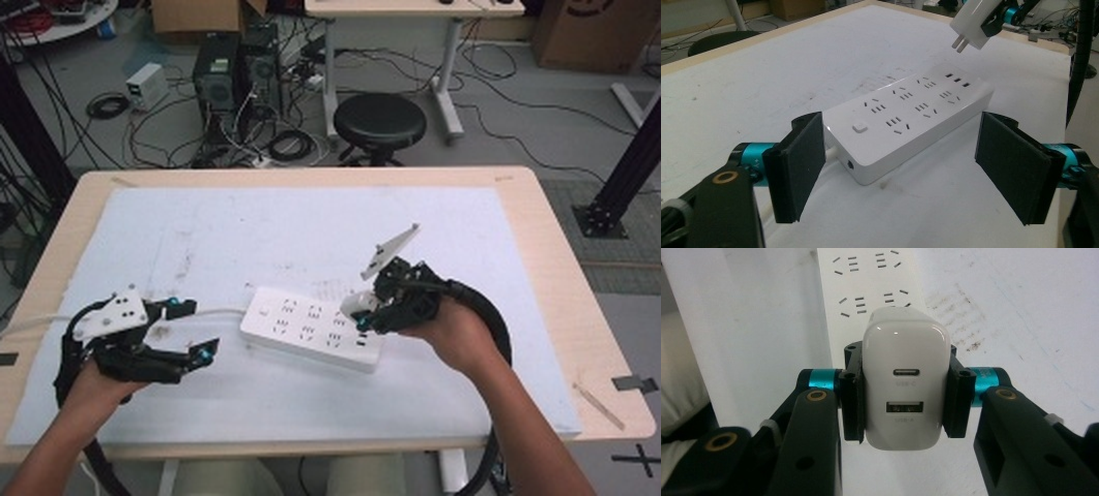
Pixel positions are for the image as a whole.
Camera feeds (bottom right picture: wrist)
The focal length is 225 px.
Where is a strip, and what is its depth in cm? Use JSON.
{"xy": [868, 283], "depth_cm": 19.7}
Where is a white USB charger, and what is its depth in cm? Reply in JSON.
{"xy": [906, 388], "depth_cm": 8.4}
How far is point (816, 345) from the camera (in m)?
0.212
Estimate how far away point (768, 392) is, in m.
0.200
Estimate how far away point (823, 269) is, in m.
0.199
